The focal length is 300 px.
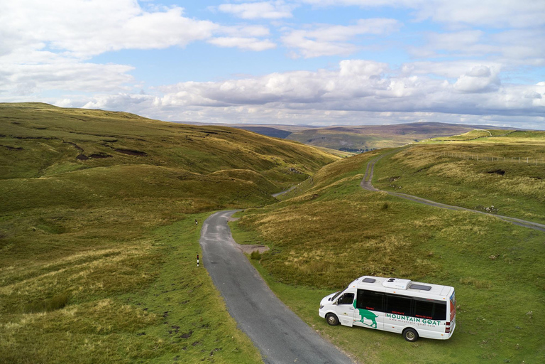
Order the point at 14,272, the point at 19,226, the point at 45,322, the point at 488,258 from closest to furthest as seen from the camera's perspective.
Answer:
the point at 45,322
the point at 488,258
the point at 14,272
the point at 19,226

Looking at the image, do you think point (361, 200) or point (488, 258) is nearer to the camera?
point (488, 258)

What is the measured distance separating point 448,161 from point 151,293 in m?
70.3

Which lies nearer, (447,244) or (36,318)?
(36,318)

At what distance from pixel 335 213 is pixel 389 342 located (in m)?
32.5

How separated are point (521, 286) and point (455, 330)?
8.82 m

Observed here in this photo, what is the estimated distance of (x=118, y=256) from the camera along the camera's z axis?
126 feet

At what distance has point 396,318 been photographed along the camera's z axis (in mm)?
17969

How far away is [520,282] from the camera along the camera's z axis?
2302 cm

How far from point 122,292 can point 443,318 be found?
2628 centimetres

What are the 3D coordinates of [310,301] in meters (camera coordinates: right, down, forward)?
(2.98, 9.38, 23.58)

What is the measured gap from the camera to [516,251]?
2722 centimetres

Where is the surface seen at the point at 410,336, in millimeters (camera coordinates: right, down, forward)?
(8125, 9086, 17688)

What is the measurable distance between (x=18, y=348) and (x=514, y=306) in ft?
101

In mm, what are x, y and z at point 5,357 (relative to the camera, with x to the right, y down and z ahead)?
(-14464, 9508, 16266)

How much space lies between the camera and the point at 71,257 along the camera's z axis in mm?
38062

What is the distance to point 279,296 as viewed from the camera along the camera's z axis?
24.8m

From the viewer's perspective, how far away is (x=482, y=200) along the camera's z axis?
44219 millimetres

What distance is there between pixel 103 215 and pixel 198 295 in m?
45.2

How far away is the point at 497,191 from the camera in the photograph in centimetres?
4638

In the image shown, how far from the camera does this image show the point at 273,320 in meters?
20.6

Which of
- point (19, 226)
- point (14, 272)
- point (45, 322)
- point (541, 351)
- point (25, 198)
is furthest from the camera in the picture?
point (25, 198)

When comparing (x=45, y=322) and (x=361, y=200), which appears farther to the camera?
(x=361, y=200)
